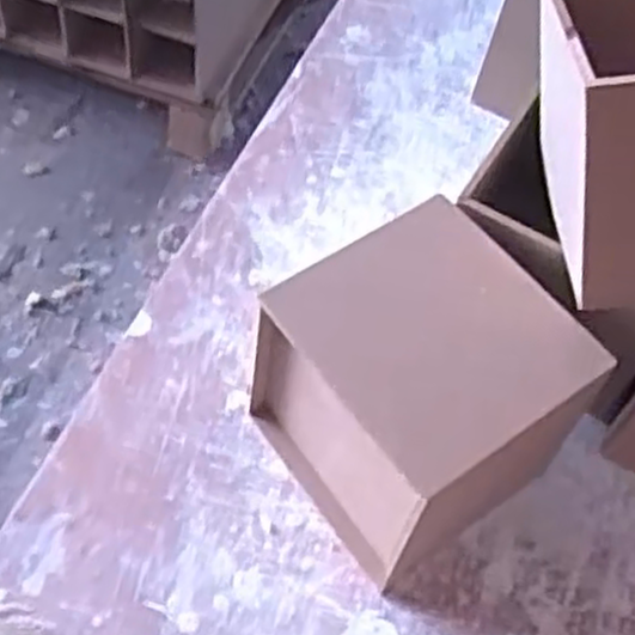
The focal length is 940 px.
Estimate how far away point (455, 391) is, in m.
0.38
